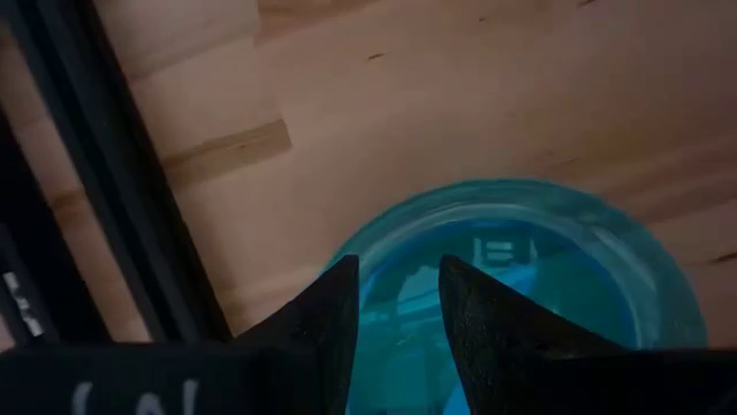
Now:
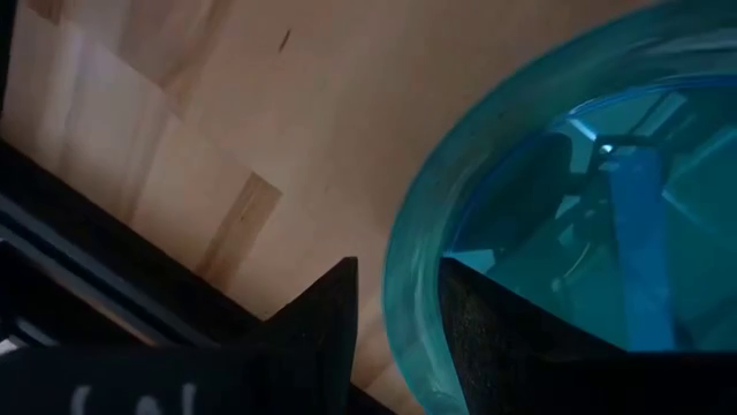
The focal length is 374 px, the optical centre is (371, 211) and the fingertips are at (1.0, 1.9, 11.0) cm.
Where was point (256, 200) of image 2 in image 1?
[267, 140]
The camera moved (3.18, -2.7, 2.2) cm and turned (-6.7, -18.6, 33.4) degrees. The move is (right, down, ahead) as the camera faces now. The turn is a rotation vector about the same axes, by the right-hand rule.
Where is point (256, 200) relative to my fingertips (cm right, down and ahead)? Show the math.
Match in image 1: (267, 140)
Lens distortion: small
Without the rotation = (267, 140) rotated by (6.7, 18.6, -33.4) degrees = (350, 134)
Shift in x = 350 − 256 = 94 px
Pixels from centre = 350 − 371 = -21 px
Depth = (focal length × move right − pixels from centre × move ahead) ÷ shift = (374 × 3.18 − (-21) × 2.2) ÷ 94 = (1189.32 − (-46.2)) ÷ 94 = 1235.52 ÷ 94 = 13.1 cm
Right of the camera = (x − centre x) × depth ÷ focal length = (256 − 371) × 13.1 ÷ 374 = -4.0 cm
Down from the camera = (y − centre y) × depth ÷ focal length = (200 − 211) × 13.1 ÷ 374 = -0.4 cm
From the fingertips = (right, down, depth) − fingertips = (-4.0, -0.4, 13.1) − (1.0, 1.9, 11.0) = (-5.0, -2.3, 2.1) cm
Between the fingers? no
